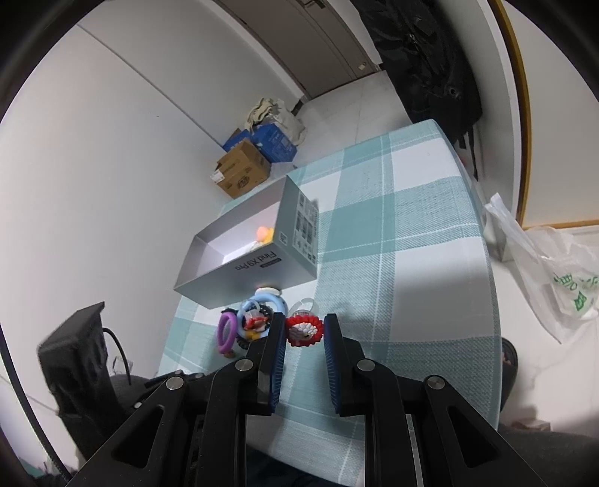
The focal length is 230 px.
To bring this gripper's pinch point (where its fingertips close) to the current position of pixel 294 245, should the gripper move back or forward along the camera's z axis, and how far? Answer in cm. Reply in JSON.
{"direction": "forward", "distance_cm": 7.1}

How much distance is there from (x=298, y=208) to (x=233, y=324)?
132mm

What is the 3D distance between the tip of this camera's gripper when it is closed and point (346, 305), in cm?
6.1

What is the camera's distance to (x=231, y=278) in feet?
0.734

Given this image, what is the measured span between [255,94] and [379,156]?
75.20 inches

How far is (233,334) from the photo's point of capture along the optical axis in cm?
20.9

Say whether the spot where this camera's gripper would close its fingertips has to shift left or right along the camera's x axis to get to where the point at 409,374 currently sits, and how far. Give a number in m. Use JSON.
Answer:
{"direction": "right", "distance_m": 0.064}

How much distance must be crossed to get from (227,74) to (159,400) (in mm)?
2063

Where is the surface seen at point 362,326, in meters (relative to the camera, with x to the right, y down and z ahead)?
(0.042, 0.049, 0.162)

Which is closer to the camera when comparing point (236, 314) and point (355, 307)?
point (355, 307)

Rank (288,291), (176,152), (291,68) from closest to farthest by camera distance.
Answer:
(288,291) → (176,152) → (291,68)

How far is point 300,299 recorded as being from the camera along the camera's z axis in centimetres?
21.5

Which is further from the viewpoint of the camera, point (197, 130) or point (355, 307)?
point (197, 130)

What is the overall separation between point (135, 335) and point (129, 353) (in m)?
0.095

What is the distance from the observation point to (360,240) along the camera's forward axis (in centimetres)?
20.8

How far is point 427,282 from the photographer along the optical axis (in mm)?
148

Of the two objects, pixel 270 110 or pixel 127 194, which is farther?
pixel 270 110

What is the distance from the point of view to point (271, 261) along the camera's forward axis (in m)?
0.196

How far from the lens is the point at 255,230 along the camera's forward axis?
30.2 cm

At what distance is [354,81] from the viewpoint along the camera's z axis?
1.754m

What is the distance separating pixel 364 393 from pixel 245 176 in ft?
4.044

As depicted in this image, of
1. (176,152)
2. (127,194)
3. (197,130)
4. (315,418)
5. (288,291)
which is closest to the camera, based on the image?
(315,418)

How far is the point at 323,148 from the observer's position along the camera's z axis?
50.54 inches

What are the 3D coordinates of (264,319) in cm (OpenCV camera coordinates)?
(-3.8, 5.6, 20.9)

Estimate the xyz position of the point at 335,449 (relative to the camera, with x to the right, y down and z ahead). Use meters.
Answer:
(0.020, 0.130, 0.118)

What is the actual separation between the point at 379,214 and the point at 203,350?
0.262 metres

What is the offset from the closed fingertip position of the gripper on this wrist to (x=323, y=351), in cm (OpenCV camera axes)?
(1.3, 3.5, 4.2)
